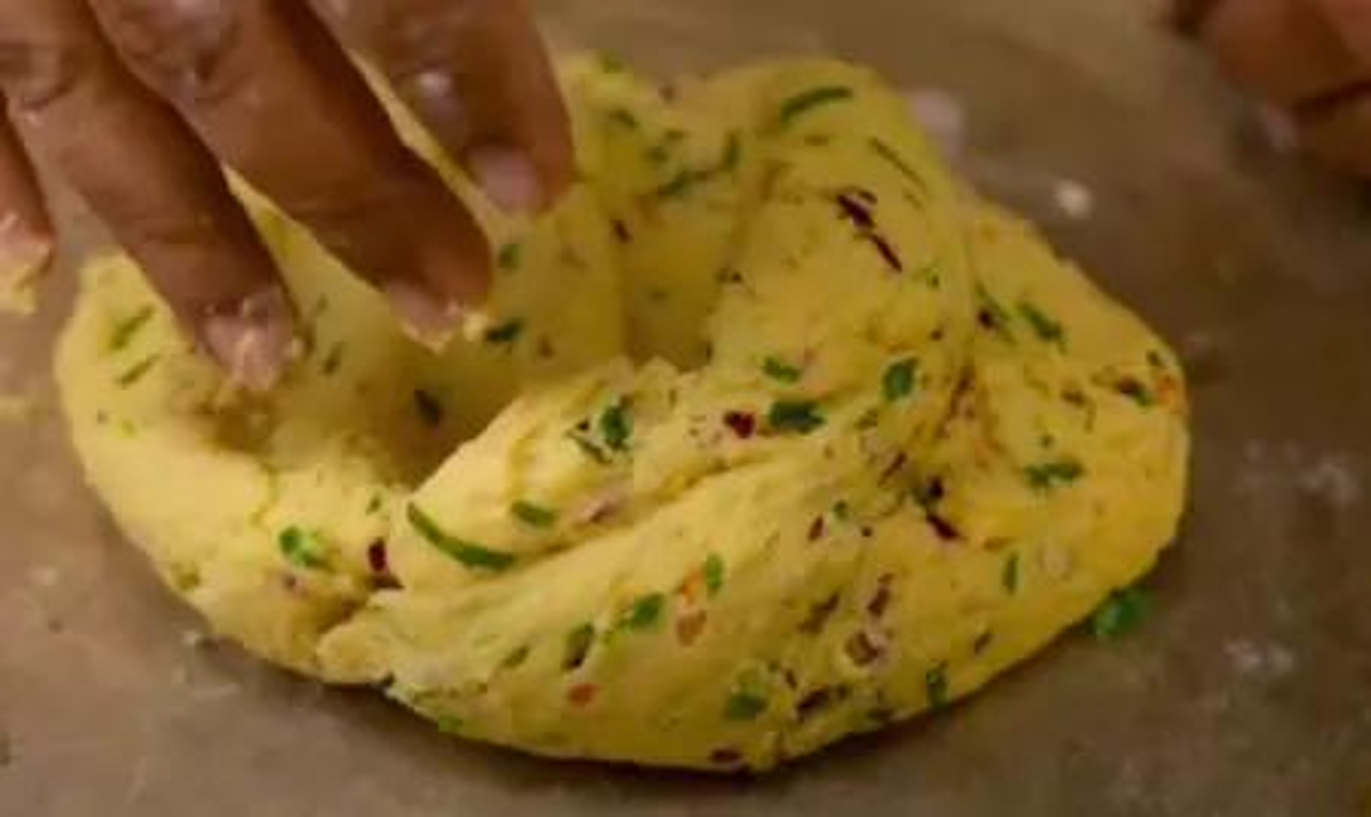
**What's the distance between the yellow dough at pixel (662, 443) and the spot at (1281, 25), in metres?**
0.177 metres

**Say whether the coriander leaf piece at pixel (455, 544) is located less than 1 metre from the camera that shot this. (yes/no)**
yes

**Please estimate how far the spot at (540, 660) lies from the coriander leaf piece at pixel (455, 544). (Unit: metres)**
0.023 metres

